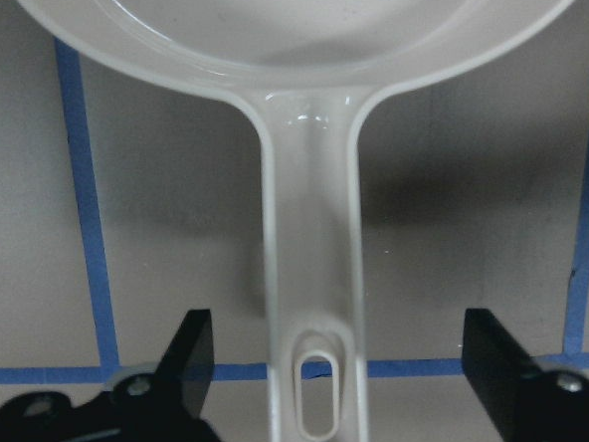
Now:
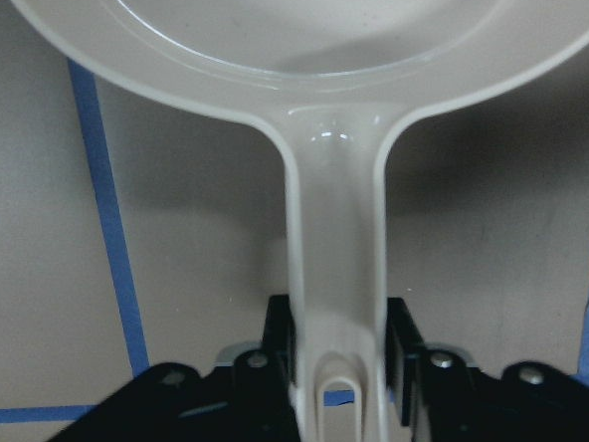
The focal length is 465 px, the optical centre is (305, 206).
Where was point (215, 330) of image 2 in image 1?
[184, 288]
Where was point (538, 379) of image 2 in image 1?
on the gripper
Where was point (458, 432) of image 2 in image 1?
on the gripper
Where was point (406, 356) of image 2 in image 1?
on the gripper
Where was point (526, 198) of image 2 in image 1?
[506, 158]
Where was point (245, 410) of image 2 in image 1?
on the gripper
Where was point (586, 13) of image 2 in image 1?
out of view
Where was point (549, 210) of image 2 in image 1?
[530, 172]
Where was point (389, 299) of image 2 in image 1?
on the gripper
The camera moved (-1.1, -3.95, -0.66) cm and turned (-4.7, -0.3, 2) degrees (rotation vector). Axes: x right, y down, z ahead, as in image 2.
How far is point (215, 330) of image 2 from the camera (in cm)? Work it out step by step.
Match in image 1: (184, 288)
Lens distortion: small
With the camera's turn undone = (184, 288) rotated by (4.7, 0.3, -2) degrees = (190, 253)
Disparity in y = 253 − 330 = -77 px
Pixels from centre = 253 − 206 = 47 px
Depth = (focal length × move down − pixels from centre × move ahead) ÷ disparity = (465 × (-3.95) − 47 × (-0.66)) ÷ (-77) = (-1836.75 − (-31.02)) ÷ (-77) = -1805.73 ÷ (-77) = 23.5 cm
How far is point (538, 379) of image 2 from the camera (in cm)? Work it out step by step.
Match in image 1: it moves with the camera, so can't triangulate
Depth by eye ≈ 10.1 cm
